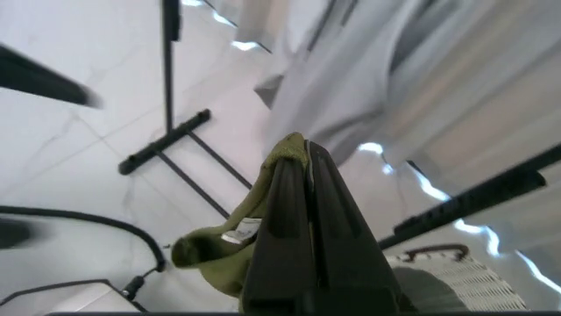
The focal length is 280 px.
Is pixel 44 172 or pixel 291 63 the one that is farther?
pixel 44 172

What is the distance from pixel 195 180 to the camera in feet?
3.296

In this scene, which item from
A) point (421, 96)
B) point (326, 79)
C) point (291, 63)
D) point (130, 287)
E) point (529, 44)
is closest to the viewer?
point (326, 79)

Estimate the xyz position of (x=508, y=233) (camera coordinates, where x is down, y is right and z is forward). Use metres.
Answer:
(0.321, 0.980, 1.181)

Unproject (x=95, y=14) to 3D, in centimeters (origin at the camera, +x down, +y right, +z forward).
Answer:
(-64.1, -81.6, 125.5)

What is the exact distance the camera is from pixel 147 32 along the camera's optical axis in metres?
1.292

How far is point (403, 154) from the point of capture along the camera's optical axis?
3.995 feet

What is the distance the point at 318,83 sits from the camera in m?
0.397

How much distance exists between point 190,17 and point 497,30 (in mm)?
1308

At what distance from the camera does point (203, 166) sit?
104.3cm

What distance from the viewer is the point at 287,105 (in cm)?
51.4

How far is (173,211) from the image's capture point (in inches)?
36.71

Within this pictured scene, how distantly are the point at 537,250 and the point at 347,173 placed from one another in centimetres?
83.0

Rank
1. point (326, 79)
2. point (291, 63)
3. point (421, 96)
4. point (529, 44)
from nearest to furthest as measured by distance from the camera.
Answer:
point (326, 79) < point (291, 63) < point (529, 44) < point (421, 96)

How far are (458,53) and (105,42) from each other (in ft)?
4.466

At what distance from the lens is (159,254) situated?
0.851 m

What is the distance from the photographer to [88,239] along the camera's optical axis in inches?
32.11

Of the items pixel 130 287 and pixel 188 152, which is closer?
pixel 130 287

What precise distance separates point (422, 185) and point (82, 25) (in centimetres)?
167.6

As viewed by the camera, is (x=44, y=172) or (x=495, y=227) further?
(x=495, y=227)

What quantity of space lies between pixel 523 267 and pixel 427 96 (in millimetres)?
900

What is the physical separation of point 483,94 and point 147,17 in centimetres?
144.0

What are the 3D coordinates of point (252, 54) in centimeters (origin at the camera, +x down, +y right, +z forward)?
(-52.2, -13.2, 144.0)
